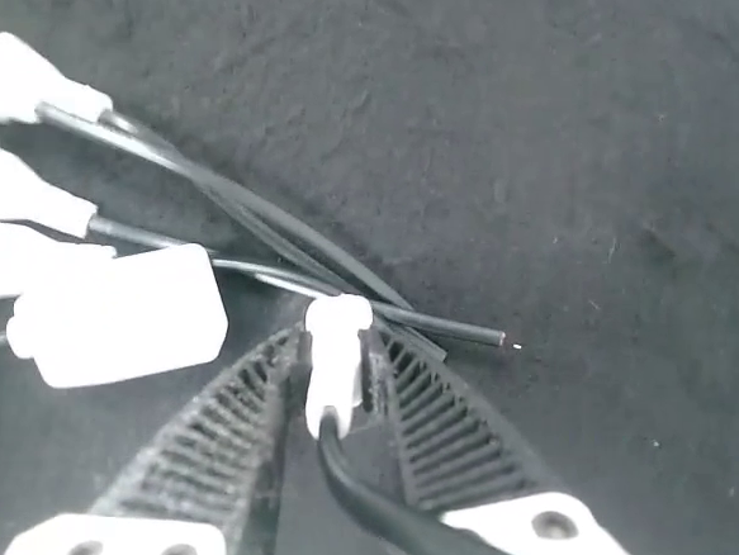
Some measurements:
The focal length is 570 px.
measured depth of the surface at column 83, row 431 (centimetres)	17
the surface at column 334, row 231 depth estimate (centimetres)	19
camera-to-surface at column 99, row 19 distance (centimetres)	18
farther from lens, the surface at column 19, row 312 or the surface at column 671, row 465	surface at column 671, row 465
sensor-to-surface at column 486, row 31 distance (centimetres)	20
